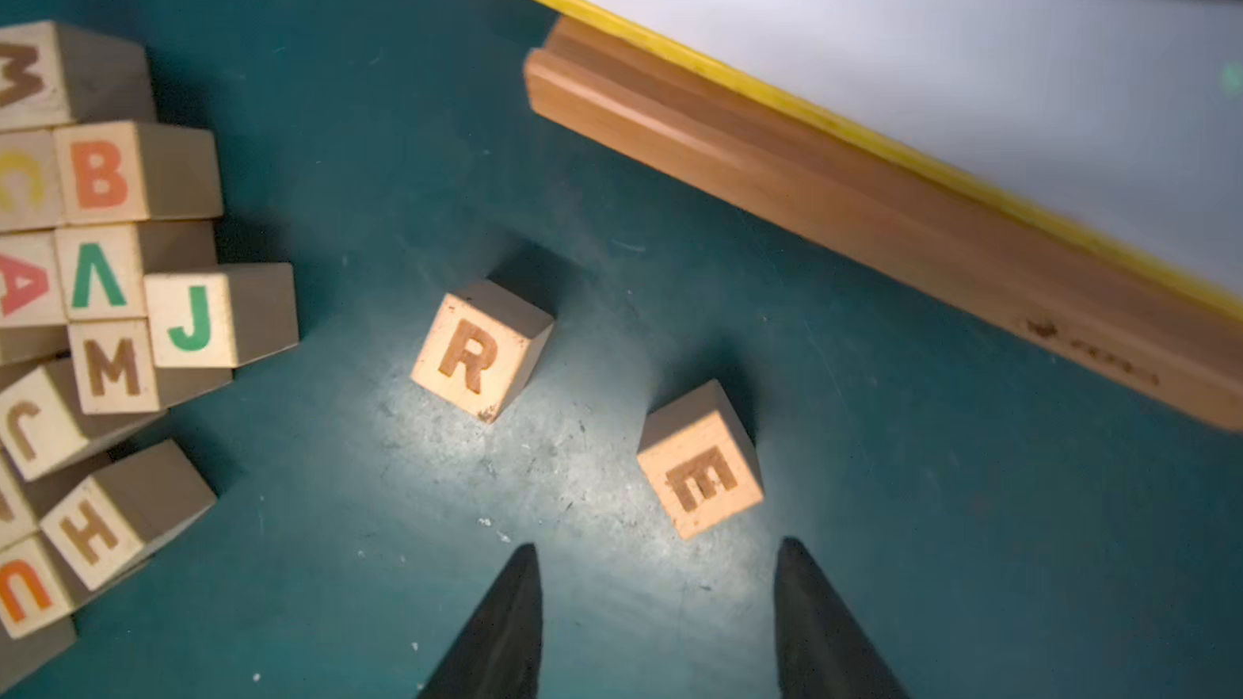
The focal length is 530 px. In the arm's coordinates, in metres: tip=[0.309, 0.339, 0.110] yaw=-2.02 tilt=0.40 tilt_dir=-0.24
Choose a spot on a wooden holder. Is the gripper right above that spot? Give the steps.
Wooden holder: at (913, 227)
Spot straight below the gripper: (680, 448)
Error right in the picture ≈ 0.055 m
Error up in the picture ≈ 0.062 m
Picture right, in the arm's axes = (cos(yaw), sin(yaw)) = (cos(-2.02), sin(-2.02)) = (-0.434, -0.901)
Picture up, in the arm's axes = (-sin(yaw), cos(yaw)) = (0.901, -0.434)
Move = error right · picture right + error up · picture up = 0.055 · (-0.434, -0.901) + 0.062 · (0.901, -0.434) = (0.032, -0.076) m
Target = tip + move = (0.309, 0.339) + (0.032, -0.076) = (0.341, 0.263) m
Length of the move = √(0.032² + (-0.076)²) = 0.082 m
Lined up (within 0.02 m)? 0.082 ≥ 0.02, so no
